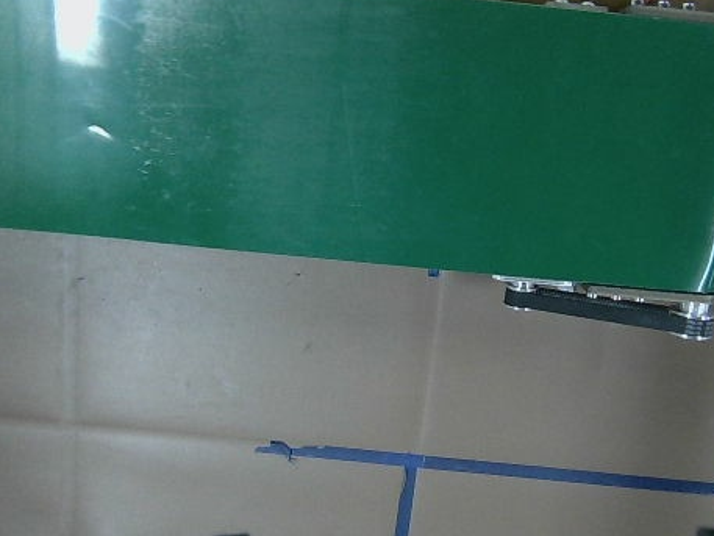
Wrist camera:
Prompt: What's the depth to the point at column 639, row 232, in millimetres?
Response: about 403 mm

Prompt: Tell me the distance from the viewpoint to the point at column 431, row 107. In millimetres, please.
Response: about 396 mm

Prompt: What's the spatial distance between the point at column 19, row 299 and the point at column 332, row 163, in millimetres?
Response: about 253 mm

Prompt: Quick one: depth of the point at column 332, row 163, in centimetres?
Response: about 40.7 cm

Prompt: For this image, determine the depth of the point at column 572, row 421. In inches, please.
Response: about 20.0 in

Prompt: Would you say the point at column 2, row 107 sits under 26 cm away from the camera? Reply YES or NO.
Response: NO

